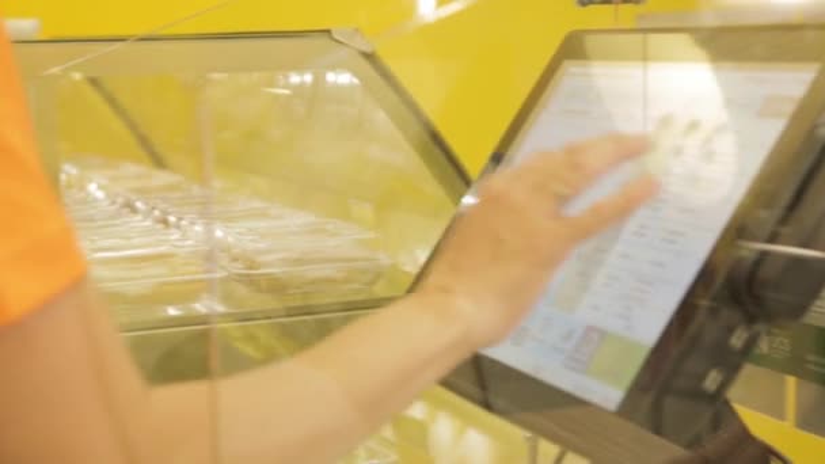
The digital display screen less wide than 50 cm?
Yes
How long do you think the digital display screen is (cm)? Just the number.
32
How far off is the digital display screen from whoever took this picture (cm)? Just the number.
146
What's the depth of the glass display case seen at (242, 172) in this frame (cm)? Just the number.
212
